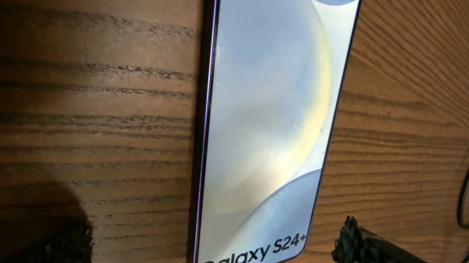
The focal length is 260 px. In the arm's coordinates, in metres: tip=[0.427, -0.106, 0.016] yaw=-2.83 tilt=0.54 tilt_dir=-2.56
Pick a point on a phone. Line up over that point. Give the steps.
Phone: pixel (277, 40)
Where the gripper would land: (194, 212)
Error right in the image ≈ 0.036 m
Error up in the image ≈ 0.068 m
Image right, in the arm's axes = (cos(yaw), sin(yaw)) = (cos(-2.83), sin(-2.83)) = (-0.952, -0.307)
Image up, in the arm's axes = (-sin(yaw), cos(yaw)) = (0.307, -0.952)
Move = error right × image right + error up × image up = 0.036 × (-0.952, -0.307) + 0.068 × (0.307, -0.952) = (-0.013, -0.076) m
Goal = tip + move = (0.427, -0.106) + (-0.013, -0.076) = (0.414, -0.182) m
Length of the move = √((-0.013)² + (-0.076)²) = 0.077 m
Already lined up (within 0.02 m)? 0.077 ≥ 0.02, so no
